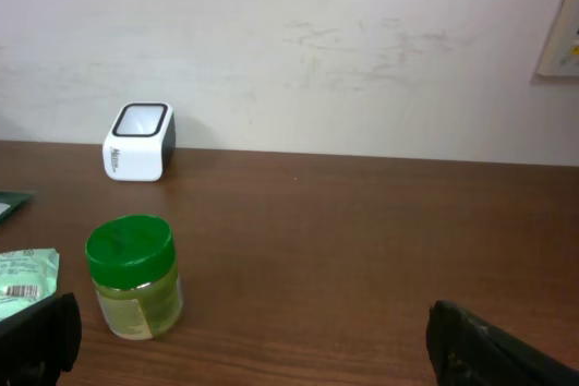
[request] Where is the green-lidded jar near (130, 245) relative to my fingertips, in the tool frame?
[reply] left: 8.6cm, then down: 7.7cm, then forward: 15.0cm
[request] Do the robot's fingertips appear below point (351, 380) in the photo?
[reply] no
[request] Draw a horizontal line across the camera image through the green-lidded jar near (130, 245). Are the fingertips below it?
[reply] yes
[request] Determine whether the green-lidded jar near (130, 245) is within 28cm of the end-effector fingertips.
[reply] yes
